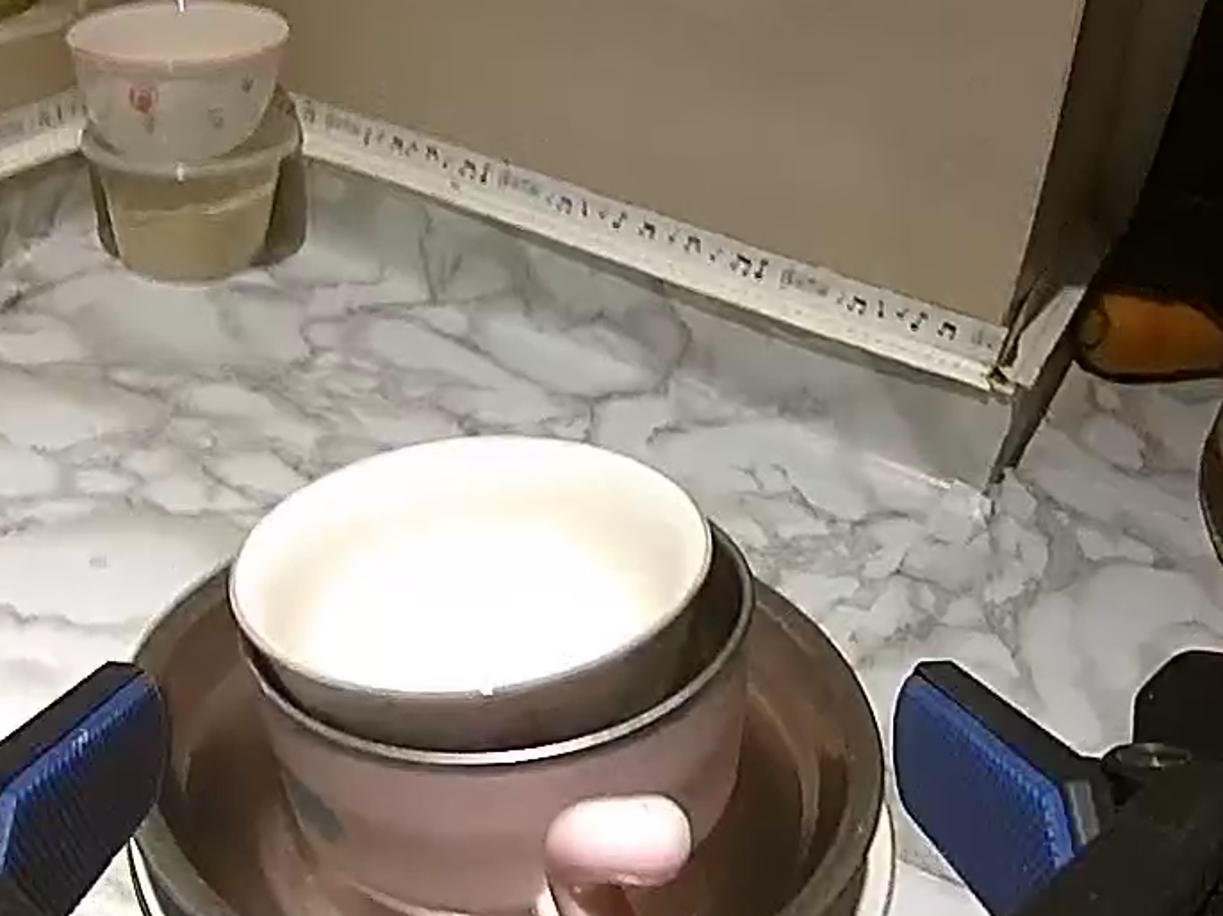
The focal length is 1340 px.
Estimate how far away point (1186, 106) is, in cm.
66.5
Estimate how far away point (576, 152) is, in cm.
63.6
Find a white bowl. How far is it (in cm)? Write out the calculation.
Location: (172, 72)
Edge pixels: (77, 82), (275, 82)
Span in the image = 275 - 77 = 198 px
Real span: about 9.7 cm
Depth = focal length * real span / span in the image = 1340 * 9.7 / 198 = 65.6 cm
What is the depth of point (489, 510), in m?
0.338
